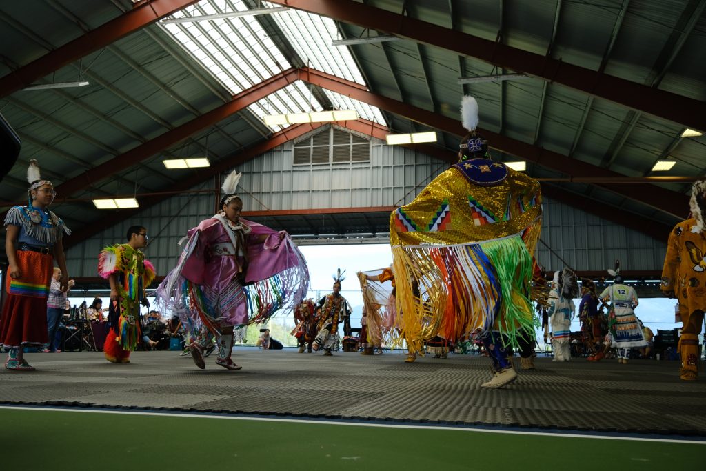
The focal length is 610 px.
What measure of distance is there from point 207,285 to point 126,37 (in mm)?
11980

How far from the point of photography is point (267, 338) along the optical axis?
18.6m

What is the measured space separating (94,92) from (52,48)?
8.97ft

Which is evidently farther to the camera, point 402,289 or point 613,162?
point 613,162

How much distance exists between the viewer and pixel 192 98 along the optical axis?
1903 cm

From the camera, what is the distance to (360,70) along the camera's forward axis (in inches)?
667

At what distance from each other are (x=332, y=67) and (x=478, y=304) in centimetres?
1623

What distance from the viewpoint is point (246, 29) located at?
54.3 ft

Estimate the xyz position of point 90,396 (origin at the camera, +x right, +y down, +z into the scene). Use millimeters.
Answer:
(-1251, 770, 2895)

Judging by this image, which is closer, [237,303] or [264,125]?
[237,303]

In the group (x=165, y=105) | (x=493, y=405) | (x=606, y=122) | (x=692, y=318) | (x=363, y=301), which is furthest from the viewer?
(x=165, y=105)

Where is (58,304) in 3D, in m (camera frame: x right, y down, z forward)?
(-4.86, 1.14, 10.00)

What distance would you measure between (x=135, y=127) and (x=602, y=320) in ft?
47.9

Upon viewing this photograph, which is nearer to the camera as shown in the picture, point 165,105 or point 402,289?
point 402,289

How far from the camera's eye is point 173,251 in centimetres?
2430

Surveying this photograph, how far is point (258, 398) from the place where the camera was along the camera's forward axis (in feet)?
9.48

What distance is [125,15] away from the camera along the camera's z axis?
44.4 ft

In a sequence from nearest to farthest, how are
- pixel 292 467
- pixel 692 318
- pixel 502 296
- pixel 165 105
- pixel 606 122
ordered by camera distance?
pixel 292 467, pixel 502 296, pixel 692 318, pixel 606 122, pixel 165 105

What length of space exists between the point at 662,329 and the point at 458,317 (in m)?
16.9

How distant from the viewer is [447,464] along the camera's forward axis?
4.98ft

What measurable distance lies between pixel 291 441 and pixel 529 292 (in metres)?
2.37

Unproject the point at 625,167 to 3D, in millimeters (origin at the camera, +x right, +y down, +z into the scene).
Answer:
(7260, -1799, 16156)

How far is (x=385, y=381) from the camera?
14.5ft
